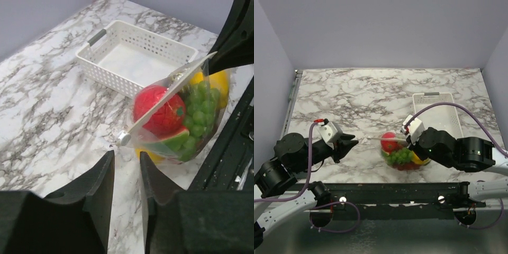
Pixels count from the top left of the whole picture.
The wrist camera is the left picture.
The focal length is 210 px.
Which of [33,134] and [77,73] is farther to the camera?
[77,73]

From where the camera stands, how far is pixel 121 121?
56.3cm

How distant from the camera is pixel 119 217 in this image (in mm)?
433

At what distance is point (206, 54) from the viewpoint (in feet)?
2.286

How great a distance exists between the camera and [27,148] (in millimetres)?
530

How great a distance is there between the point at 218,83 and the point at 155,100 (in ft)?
0.362

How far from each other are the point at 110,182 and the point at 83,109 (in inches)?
18.88

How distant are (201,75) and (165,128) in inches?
3.60

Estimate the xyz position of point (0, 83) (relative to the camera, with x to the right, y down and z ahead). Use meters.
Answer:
(-0.389, -0.133, 0.655)

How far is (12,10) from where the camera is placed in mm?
672

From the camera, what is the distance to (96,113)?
58.1 centimetres

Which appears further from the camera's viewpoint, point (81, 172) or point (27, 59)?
point (27, 59)

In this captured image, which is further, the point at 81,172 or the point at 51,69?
the point at 51,69

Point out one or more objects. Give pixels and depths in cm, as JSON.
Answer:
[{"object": "food", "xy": [176, 118], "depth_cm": 26.1}]

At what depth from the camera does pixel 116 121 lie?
1.846 ft

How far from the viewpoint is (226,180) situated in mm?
465

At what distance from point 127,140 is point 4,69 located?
0.635 m

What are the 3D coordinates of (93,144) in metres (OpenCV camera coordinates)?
(-0.083, 0.044, 0.529)
